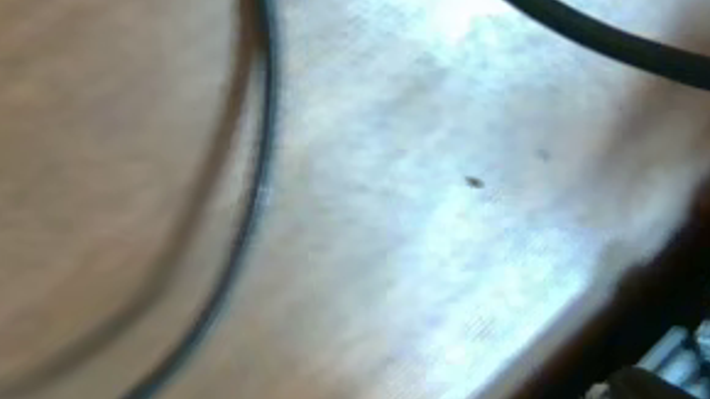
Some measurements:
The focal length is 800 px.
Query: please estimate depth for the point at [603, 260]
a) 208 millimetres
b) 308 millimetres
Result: b)
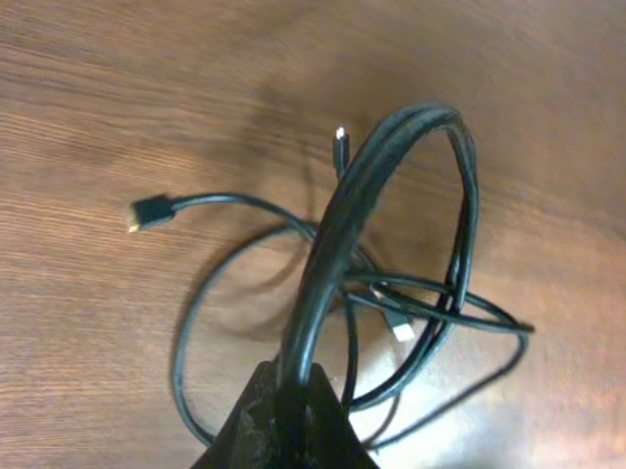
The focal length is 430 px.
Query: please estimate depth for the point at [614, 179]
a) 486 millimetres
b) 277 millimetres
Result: a)
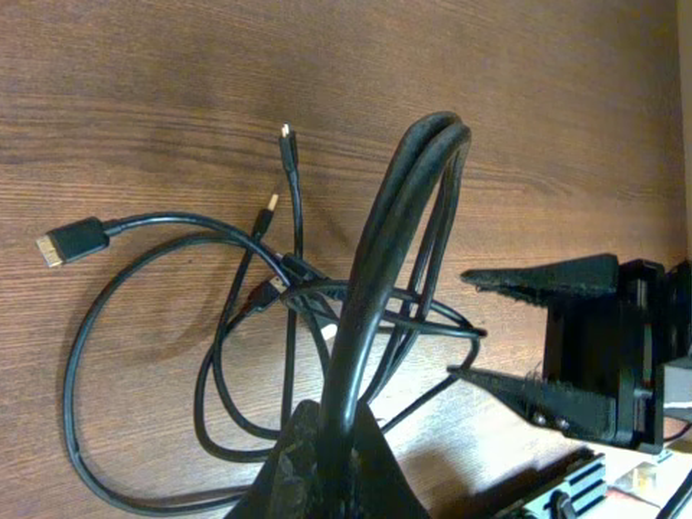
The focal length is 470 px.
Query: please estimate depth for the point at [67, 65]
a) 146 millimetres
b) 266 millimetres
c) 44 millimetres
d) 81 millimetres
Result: b)
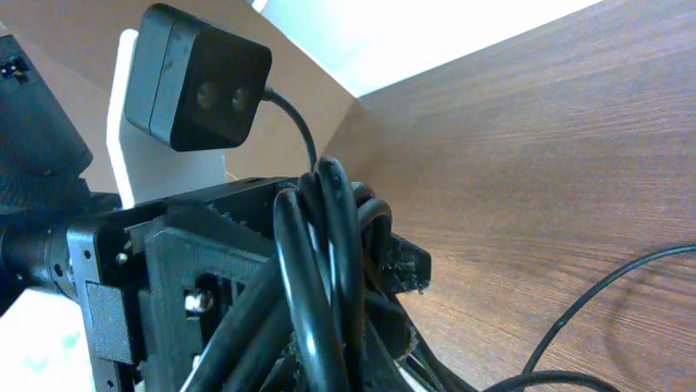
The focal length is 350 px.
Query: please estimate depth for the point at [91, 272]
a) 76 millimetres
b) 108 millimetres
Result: b)
